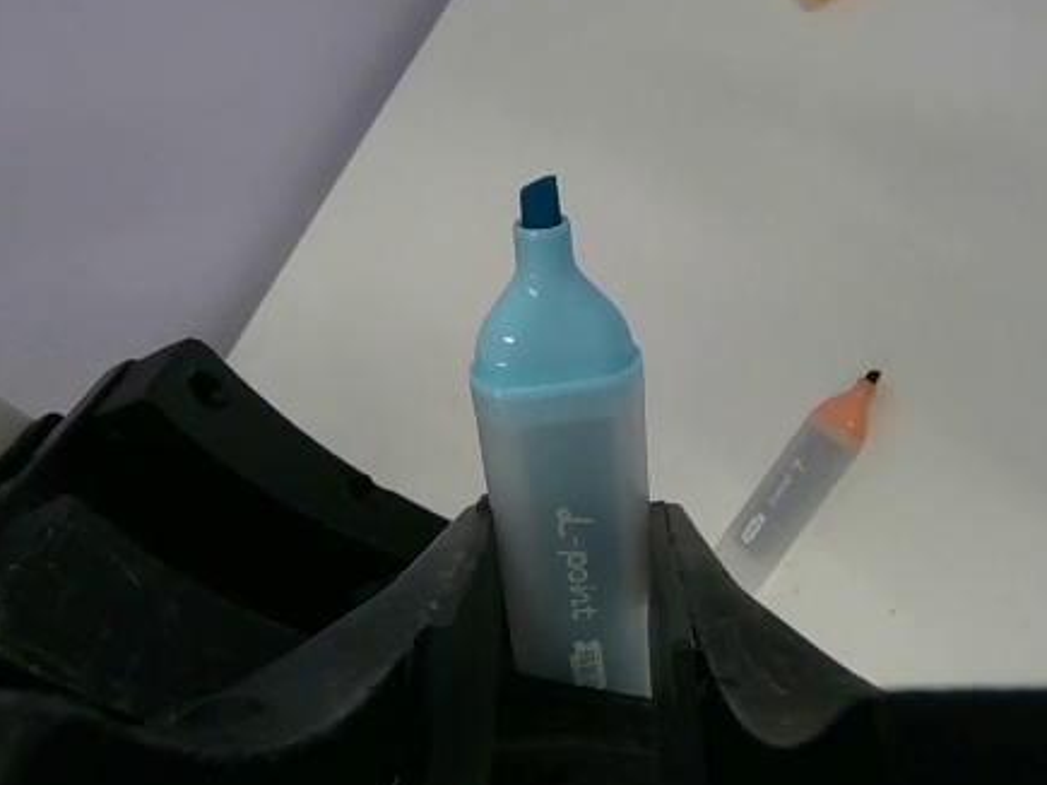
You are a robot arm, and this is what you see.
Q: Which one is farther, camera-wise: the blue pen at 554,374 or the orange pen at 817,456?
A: the orange pen
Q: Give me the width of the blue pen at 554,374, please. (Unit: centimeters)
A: 2.3 cm
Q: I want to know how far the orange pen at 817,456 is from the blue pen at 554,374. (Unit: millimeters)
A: 248 mm
